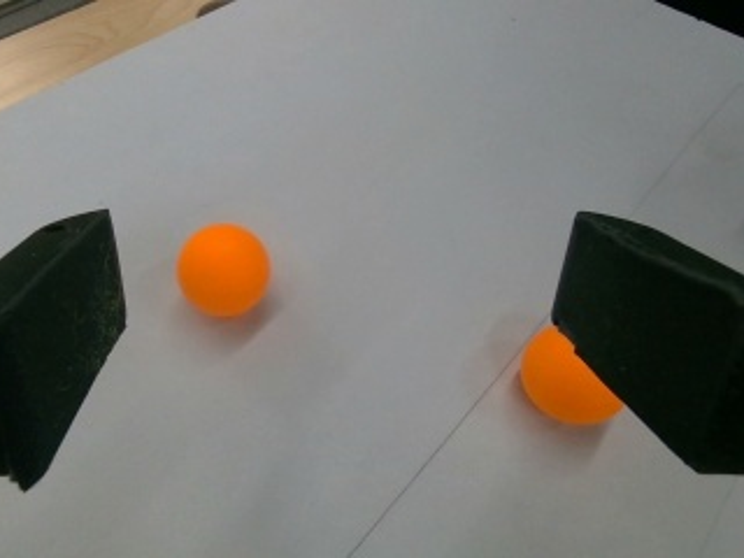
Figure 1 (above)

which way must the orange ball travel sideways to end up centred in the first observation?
right
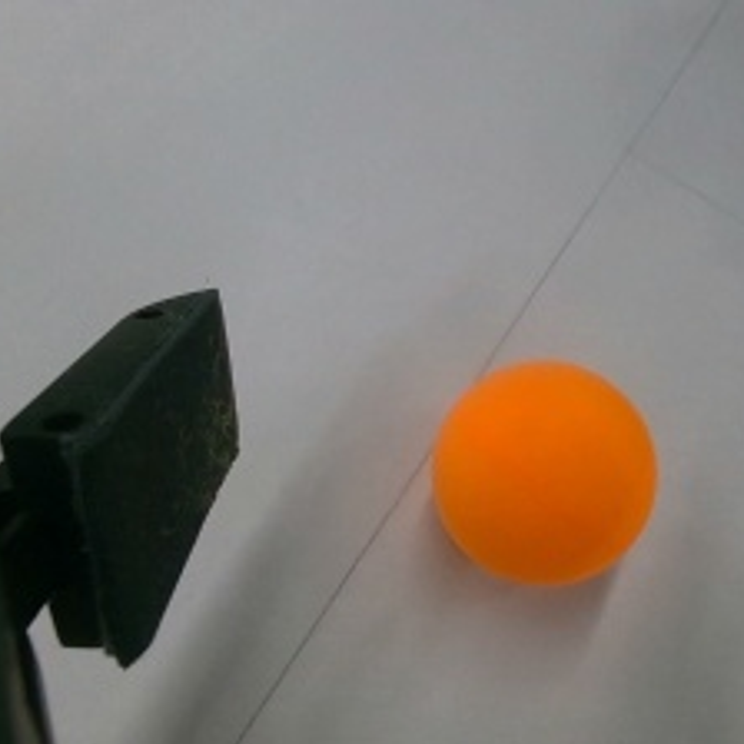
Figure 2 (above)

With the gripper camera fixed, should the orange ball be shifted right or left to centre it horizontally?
left
